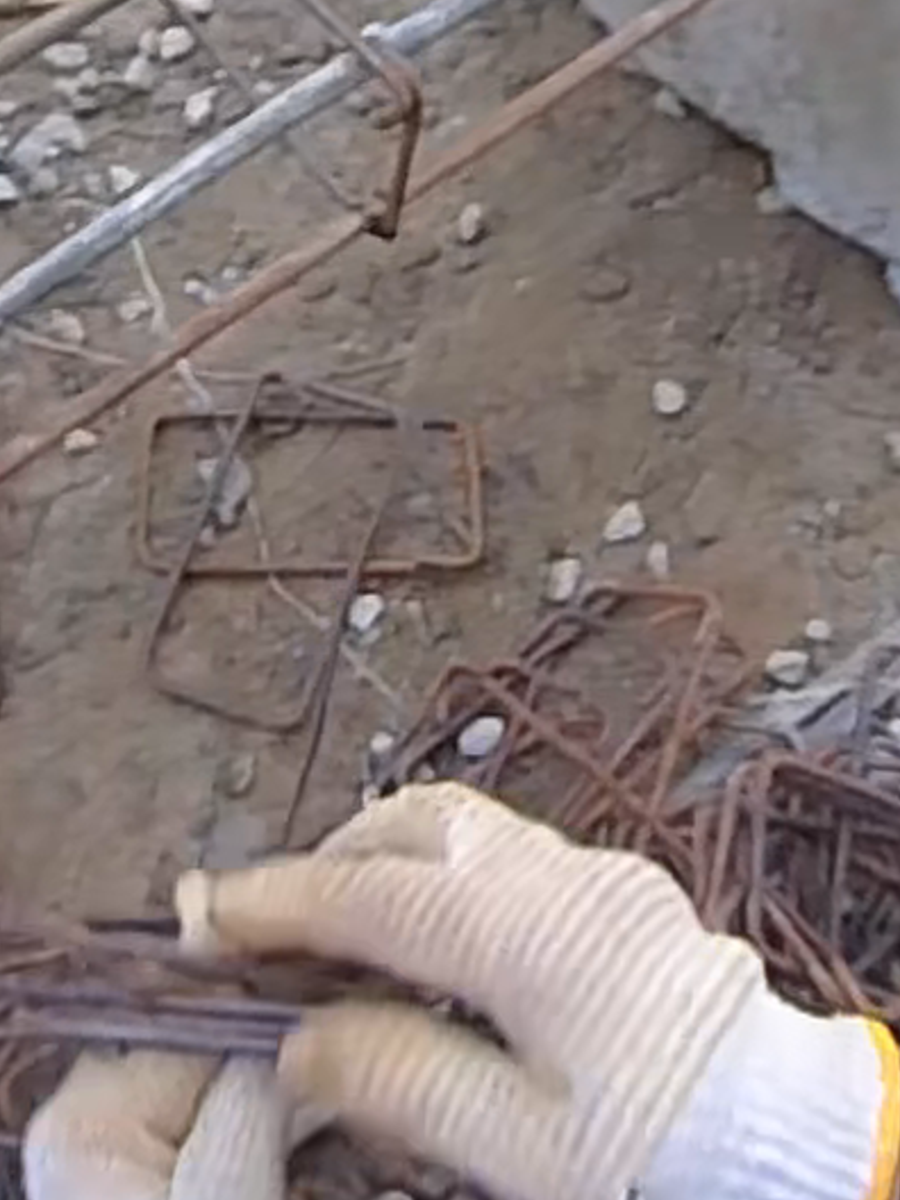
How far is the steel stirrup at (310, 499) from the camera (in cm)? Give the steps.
Opposite edges: (134, 499), (484, 499)
Physical size ≈ 14.9 cm
Apparent size = 484 - 134 = 350 px
Focal length ≈ 1640 px
Depth = focal length * physical size / apparent size = 1640 * 14.9 / 350 = 69.8 cm
